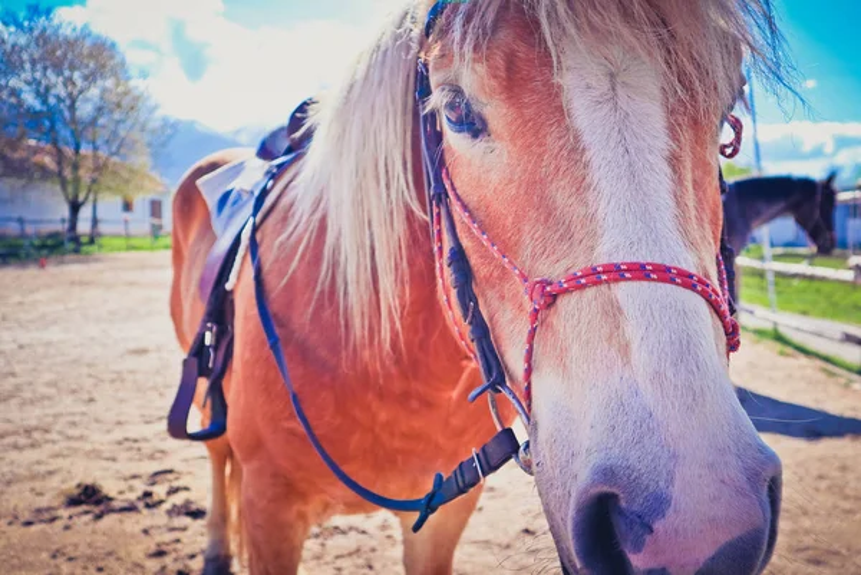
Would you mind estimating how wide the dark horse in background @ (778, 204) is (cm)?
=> 62.3 centimeters
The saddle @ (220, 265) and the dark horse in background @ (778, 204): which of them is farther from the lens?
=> The dark horse in background
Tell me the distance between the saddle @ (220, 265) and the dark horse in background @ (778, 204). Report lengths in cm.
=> 424.0 centimeters
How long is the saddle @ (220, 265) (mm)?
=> 1058 millimeters
